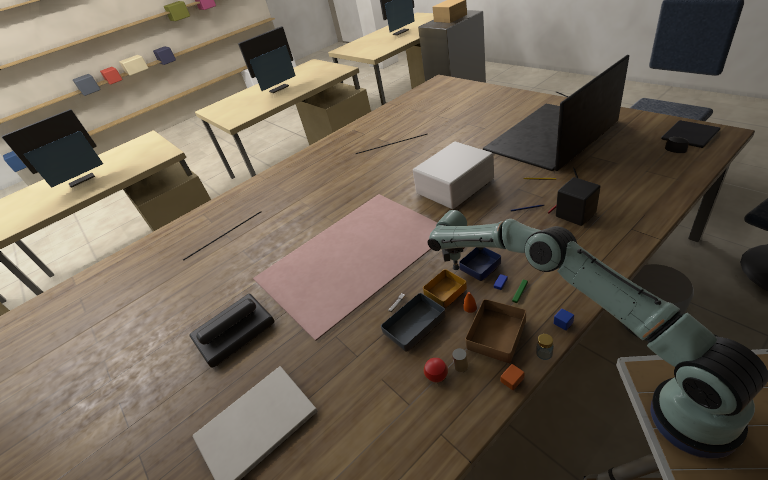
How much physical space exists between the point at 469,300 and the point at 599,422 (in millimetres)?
946

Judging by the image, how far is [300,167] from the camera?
2.79 metres

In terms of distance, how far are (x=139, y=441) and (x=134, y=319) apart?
66.8 centimetres

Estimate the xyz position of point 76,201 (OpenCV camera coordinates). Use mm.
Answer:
(-2182, -273, 2984)

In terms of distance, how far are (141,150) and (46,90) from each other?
105.49 inches

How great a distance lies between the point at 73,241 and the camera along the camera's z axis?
4.08 metres

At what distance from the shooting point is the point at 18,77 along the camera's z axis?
15.651 ft

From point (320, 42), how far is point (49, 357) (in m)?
6.98

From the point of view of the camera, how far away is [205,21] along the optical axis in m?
5.78

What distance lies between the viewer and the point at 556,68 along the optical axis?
490.2cm

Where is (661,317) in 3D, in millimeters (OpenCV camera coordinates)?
(571, 160, 866)

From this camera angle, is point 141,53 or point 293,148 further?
point 141,53

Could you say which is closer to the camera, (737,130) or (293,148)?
(737,130)

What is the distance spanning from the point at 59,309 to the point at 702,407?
262.1cm

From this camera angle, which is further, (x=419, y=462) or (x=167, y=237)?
(x=167, y=237)

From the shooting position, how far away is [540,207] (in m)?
2.01

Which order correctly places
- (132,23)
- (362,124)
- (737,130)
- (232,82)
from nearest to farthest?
(737,130) < (362,124) < (132,23) < (232,82)

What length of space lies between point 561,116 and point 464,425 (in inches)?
58.39

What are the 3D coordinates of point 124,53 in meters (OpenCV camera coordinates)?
(-3.286, -2.362, 5.324)

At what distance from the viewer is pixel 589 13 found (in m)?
4.31

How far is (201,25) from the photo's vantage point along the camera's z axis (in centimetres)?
576.5

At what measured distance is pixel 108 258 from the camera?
2400mm

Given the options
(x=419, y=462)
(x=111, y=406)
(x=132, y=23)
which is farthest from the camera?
(x=132, y=23)
